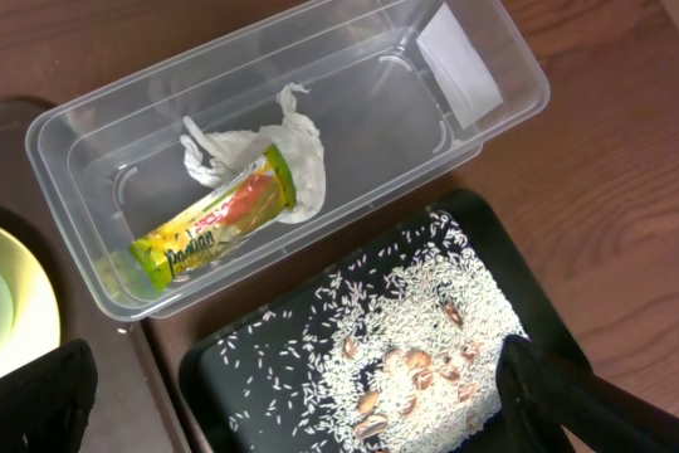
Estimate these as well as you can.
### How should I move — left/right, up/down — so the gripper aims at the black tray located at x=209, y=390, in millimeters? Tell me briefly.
62 millimeters left and 176 millimeters down, roughly.

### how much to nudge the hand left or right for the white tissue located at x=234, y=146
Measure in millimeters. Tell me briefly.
Around 43 millimeters left.

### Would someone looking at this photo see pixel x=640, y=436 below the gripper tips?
Yes.

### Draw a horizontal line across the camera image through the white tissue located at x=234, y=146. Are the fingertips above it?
No.

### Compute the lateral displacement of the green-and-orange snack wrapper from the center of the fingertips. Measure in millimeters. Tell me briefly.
From here, 61 millimeters left.

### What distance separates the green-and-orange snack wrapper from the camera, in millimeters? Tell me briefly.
About 308 millimeters.

